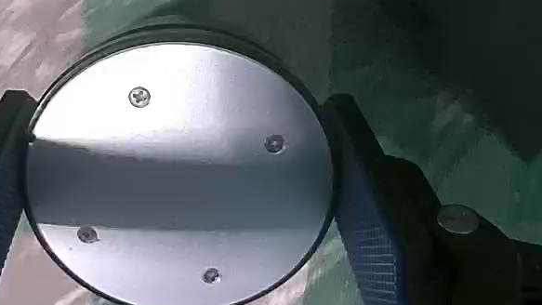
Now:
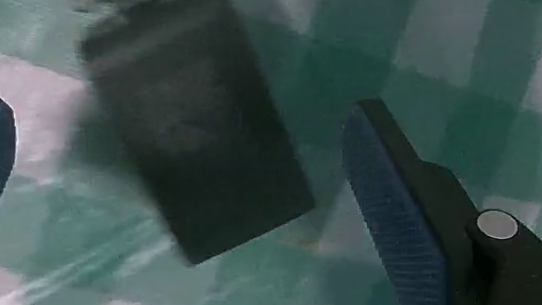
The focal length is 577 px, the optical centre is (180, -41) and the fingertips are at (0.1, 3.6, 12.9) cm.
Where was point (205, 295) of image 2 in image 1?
[514, 192]
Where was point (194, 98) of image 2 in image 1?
out of view
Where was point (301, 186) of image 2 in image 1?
out of view
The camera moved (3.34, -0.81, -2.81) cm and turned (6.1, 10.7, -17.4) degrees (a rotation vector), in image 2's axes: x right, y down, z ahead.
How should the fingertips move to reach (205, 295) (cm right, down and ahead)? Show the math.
Same point in image 1: (514, 192)
Lens distortion: too large to triangulate
Depth: about 16.1 cm
Right of the camera: about 0.8 cm
Down from the camera: about 10.7 cm
Offset = (right, down, depth) - fingertips = (0.8, 10.7, 16.1) - (0.1, 3.6, 12.9) = (0.7, 7.1, 3.2) cm
Between the fingers? no
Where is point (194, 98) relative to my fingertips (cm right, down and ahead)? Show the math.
Same point in image 1: out of view, so can't triangulate
Depth: about 12.8 cm
Right of the camera = (x - centre x) * depth / focal length = (194 - 180) * 12.8 / 577 = 0.3 cm
Down from the camera = (y - centre y) * depth / focal length = (98 - (-41)) * 12.8 / 577 = 3.1 cm
Offset = (right, down, depth) - fingertips = (0.3, 3.1, 12.8) - (0.1, 3.6, 12.9) = (0.2, -0.5, -0.1) cm
Between the fingers? yes
